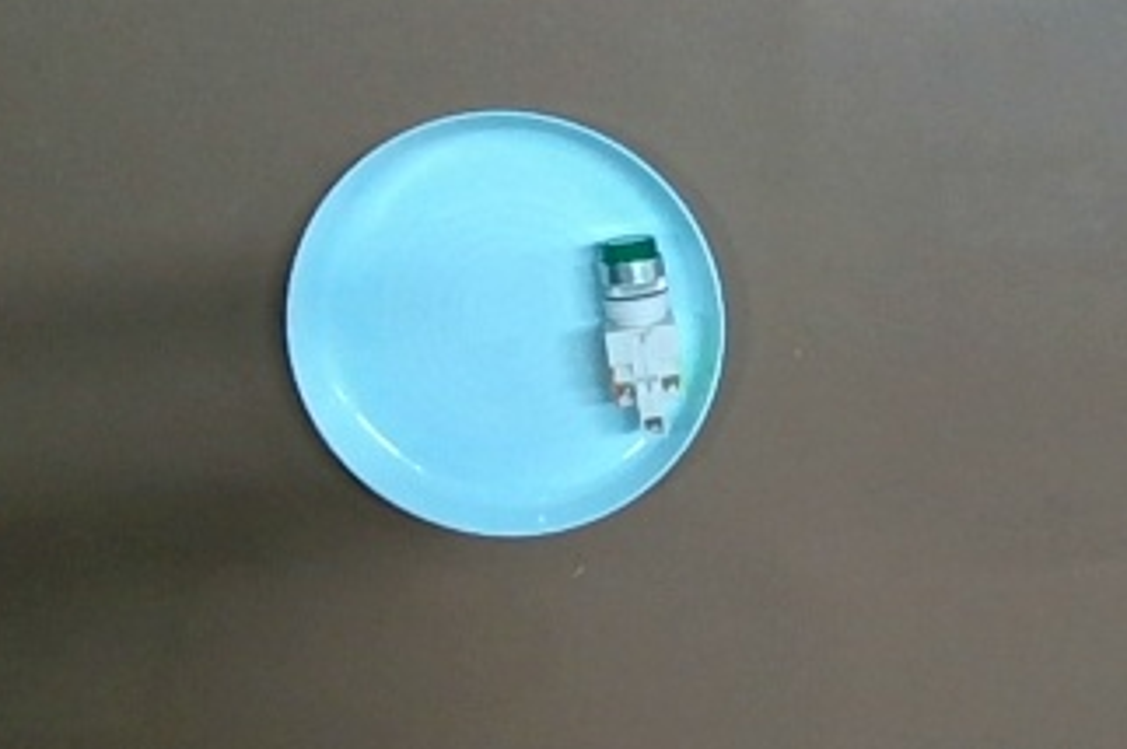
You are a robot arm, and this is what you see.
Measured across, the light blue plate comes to 0.18 metres.
